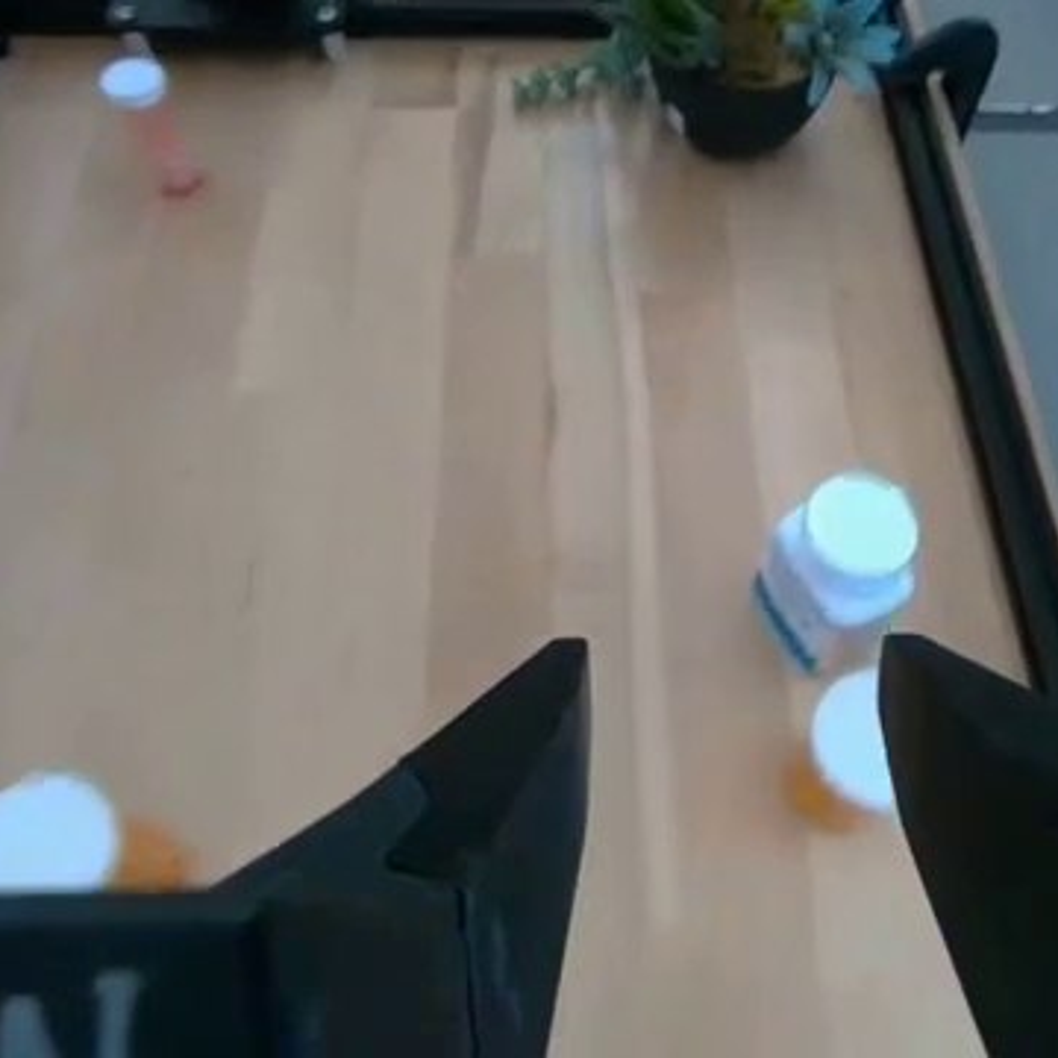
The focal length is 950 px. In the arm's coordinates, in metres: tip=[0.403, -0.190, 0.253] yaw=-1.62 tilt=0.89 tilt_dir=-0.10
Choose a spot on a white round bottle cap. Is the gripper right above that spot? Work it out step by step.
White round bottle cap: at (39, 841)
Spot straight below the gripper: (637, 949)
Error right in the picture ≈ -0.180 m
Error up in the picture ≈ 0.019 m
Picture right, in the arm's axes = (cos(yaw), sin(yaw)) = (cos(-1.62), sin(-1.62)) = (-0.049, -0.999)
Picture up, in the arm's axes = (-sin(yaw), cos(yaw)) = (0.999, -0.049)
Move = error right * picture right + error up * picture up = -0.180 * (-0.049, -0.999) + 0.019 * (0.999, -0.049) = (0.028, 0.179) m
New position = tip + move = (0.403, -0.190) + (0.028, 0.179) = (0.431, -0.011) m
Length of the move = sqrt(0.028^2 + 0.179^2) = 0.181 m
Lined up (within 0.02 m)? 0.181 >= 0.02, so no
